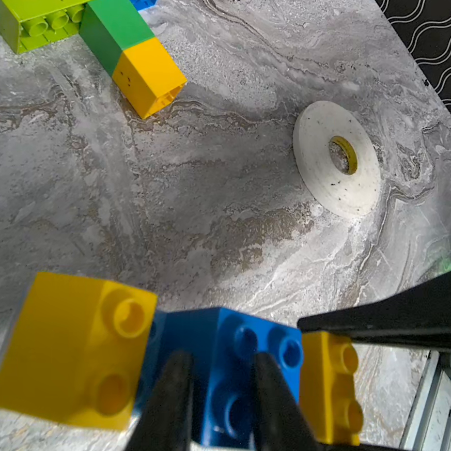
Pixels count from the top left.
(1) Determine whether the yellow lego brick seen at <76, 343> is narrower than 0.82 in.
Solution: nope
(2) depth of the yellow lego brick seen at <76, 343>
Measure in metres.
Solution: Maybe 0.089 m.
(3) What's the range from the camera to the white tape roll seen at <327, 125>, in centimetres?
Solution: I'd estimate 36.7 cm.
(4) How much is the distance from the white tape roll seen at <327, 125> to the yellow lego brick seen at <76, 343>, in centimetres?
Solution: Straight line: 32.8 cm.
